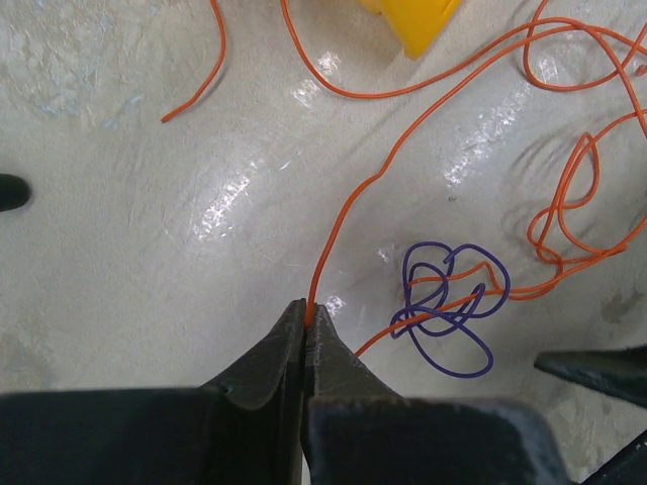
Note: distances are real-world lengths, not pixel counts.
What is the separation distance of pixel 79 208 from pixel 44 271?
40mm

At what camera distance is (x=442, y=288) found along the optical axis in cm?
20.2

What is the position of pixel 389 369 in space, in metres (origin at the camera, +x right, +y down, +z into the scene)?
(0.033, 0.067, 0.214)

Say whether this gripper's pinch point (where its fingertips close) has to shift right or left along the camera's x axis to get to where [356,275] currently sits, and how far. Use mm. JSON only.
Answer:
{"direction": "right", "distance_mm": 22}

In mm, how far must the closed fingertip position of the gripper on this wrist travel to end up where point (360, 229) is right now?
61

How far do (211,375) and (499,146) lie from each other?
0.190m

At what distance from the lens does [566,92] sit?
17.8 cm

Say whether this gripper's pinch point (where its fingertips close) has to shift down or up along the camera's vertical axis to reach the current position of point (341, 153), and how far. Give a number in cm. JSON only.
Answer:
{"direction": "up", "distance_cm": 6.8}

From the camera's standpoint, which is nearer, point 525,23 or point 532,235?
point 525,23

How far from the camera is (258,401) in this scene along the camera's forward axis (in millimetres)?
64

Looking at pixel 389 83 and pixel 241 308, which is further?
pixel 241 308

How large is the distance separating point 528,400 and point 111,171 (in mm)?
250

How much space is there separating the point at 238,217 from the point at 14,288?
0.127 metres

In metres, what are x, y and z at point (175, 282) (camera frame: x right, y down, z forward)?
(-0.080, 0.019, 0.203)

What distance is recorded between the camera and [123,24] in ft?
0.567

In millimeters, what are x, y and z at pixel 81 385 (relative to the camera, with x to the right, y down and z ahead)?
(-140, 79, 219)

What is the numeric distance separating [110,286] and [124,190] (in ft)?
0.170

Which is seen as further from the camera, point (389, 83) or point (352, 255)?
point (352, 255)

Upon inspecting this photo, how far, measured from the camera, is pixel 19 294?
206 millimetres

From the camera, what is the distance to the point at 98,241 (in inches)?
7.80

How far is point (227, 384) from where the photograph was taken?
0.250ft

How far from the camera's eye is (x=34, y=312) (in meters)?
0.208

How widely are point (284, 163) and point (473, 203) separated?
93 mm

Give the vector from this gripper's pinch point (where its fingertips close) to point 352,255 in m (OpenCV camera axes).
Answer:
(0.019, -0.020, 0.050)

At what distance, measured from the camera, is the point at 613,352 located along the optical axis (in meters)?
0.154
